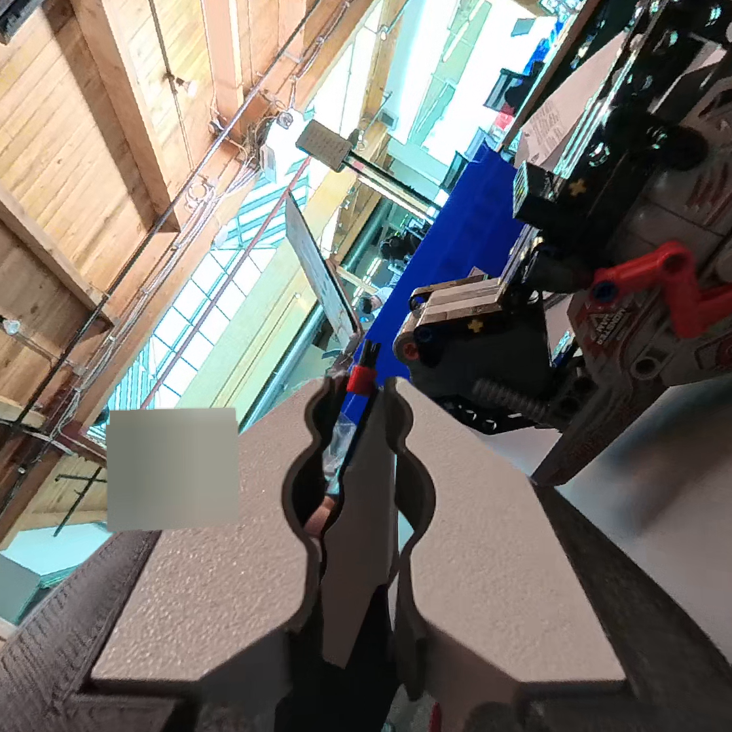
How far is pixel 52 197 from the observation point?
4.147 m

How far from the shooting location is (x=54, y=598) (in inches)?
2.71

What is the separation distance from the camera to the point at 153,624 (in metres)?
0.065

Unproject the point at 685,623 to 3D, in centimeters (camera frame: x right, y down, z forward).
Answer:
(4.2, 3.5, 6.7)

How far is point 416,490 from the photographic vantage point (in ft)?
0.319

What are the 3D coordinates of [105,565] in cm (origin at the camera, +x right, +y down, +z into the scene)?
(-3.9, 3.0, 7.4)

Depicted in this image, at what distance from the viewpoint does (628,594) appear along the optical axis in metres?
0.071

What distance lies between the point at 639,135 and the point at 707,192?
0.81 inches

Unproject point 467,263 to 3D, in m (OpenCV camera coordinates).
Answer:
(0.101, -0.097, 0.547)

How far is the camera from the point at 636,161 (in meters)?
0.130

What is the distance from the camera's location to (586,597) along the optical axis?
0.070m

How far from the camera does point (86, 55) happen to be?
150.10 inches

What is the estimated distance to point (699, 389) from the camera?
0.544ft
